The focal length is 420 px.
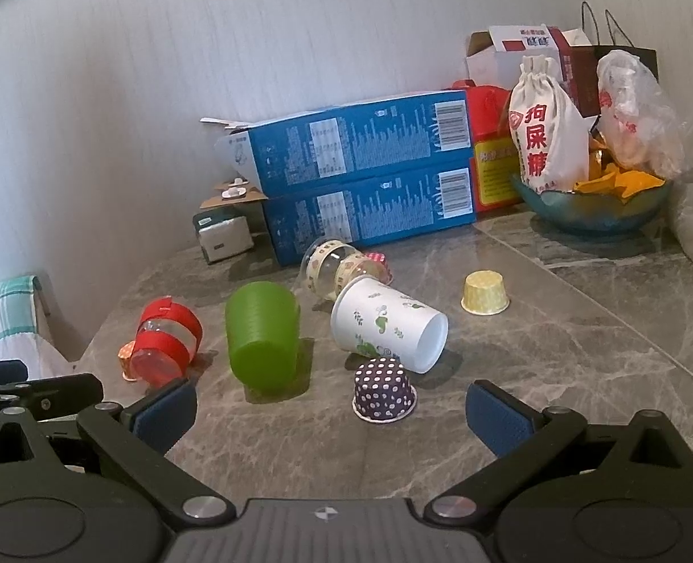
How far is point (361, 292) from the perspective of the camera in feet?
1.15

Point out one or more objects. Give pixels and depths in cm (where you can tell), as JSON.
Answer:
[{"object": "green plastic cup", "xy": [262, 340], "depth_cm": 33.1}, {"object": "clear patterned cup", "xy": [333, 270]}]

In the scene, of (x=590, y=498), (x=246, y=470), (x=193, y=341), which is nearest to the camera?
(x=590, y=498)

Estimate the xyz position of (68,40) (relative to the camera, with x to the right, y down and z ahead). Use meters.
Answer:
(-0.538, -0.475, 0.598)

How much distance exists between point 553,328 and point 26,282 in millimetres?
926

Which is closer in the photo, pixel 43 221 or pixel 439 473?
pixel 439 473

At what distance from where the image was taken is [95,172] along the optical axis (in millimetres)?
713

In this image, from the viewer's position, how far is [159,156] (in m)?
0.73

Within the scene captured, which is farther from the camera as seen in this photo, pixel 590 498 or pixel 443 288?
pixel 443 288

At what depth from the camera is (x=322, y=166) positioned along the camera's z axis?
0.55 meters

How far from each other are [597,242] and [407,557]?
1.767 ft

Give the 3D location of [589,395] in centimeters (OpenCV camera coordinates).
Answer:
(17.7, 8.3, 26.6)

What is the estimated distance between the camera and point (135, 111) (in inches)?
27.16

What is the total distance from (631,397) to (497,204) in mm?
443

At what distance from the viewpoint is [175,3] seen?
2.056 ft

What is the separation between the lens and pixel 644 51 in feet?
2.11

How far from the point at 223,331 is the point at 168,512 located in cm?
43.2

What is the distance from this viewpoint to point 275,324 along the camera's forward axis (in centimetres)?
35.0
